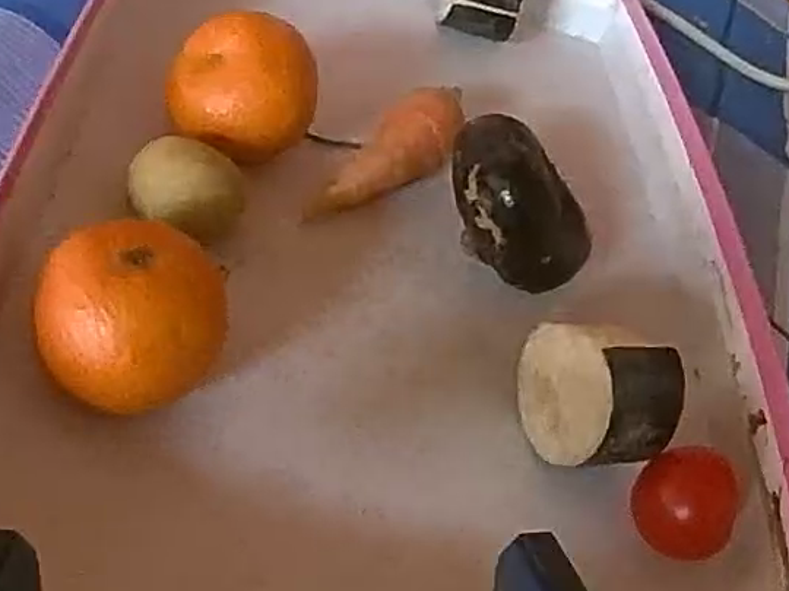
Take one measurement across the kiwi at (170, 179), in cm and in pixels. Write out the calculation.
Real size ≈ 2.8 cm
Edges: (132, 162), (241, 210)
Size in pixels = √((241 - 132)² + (210 - 162)²) = 119 px
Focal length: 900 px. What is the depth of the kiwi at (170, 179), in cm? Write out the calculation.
Depth = focal length × real size / size in pixels = 900 × 2.8 / 119 = 21.2 cm
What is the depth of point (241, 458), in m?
0.186
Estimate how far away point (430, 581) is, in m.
0.175
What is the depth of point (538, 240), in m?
0.217
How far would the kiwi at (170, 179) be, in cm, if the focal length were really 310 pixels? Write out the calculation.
Depth = focal length × real size / size in pixels = 310 × 2.8 / 119 = 7.3 cm
